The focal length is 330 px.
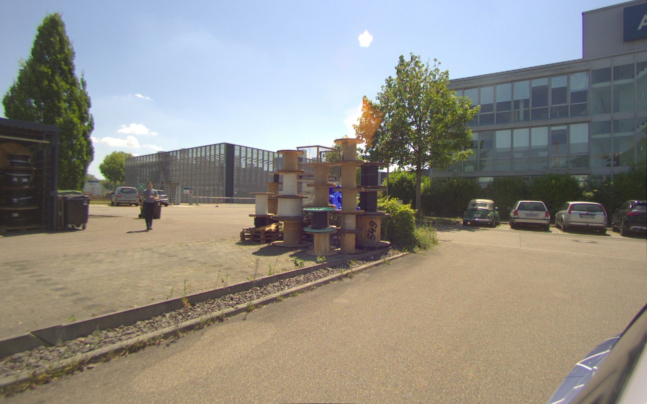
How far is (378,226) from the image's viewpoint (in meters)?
9.15

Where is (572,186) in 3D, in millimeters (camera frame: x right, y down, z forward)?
(15792, -694, 20827)

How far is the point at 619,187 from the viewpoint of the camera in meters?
20.0

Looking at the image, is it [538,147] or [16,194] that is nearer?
[16,194]

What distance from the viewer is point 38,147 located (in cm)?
1294

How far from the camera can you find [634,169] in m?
19.7

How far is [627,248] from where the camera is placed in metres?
11.0

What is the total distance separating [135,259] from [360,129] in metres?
18.2

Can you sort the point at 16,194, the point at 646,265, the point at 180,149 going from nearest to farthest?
the point at 646,265 < the point at 16,194 < the point at 180,149

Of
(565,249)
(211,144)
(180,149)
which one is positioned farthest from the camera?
(180,149)

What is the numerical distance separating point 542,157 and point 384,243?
2249 centimetres

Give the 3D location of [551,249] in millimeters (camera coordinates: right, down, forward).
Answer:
(6945, 1486, 10007)

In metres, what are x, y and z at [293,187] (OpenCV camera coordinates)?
(-0.73, -0.29, 9.41)

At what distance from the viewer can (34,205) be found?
1157 cm

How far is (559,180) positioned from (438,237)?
14.0 meters

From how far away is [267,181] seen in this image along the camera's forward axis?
38.2 ft

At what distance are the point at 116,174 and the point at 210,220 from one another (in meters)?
74.5

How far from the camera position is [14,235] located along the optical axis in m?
10.4

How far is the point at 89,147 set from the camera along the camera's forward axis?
1667cm

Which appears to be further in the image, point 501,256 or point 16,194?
point 16,194

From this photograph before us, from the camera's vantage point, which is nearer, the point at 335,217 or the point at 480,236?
the point at 335,217

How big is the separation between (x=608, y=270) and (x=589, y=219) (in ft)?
36.0

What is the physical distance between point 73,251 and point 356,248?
21.9 ft
